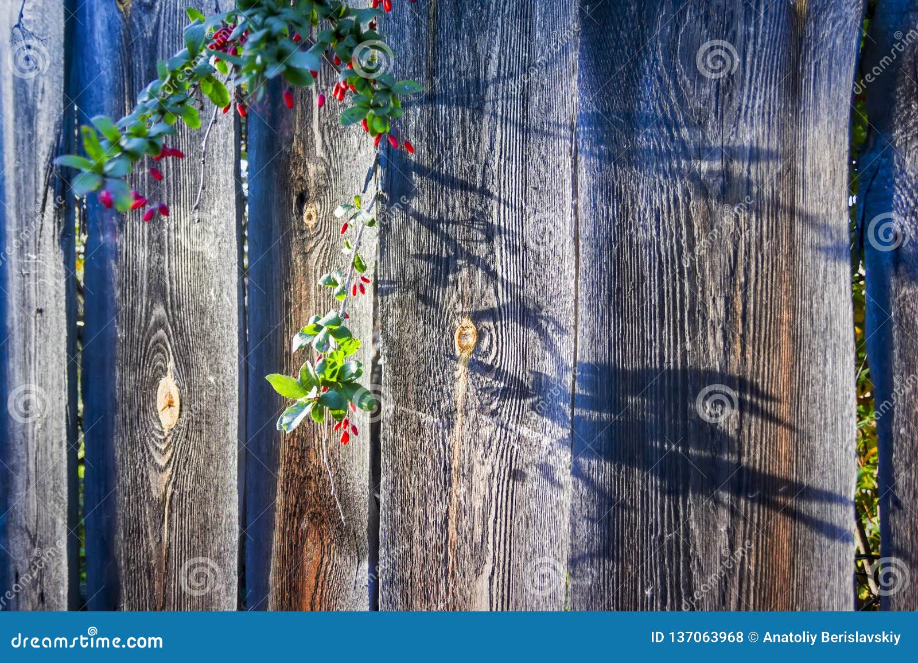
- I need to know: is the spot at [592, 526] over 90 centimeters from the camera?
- nope
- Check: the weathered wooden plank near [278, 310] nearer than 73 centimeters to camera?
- yep
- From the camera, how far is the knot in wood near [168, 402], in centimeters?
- 42.5 centimeters
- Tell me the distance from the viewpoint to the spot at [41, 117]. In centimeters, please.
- 42.8 centimeters
